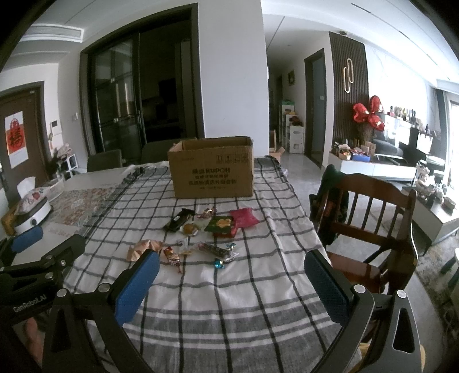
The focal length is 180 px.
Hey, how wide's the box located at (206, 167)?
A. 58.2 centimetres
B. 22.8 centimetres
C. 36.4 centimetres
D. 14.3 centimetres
B

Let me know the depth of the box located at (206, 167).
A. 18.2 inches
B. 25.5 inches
A

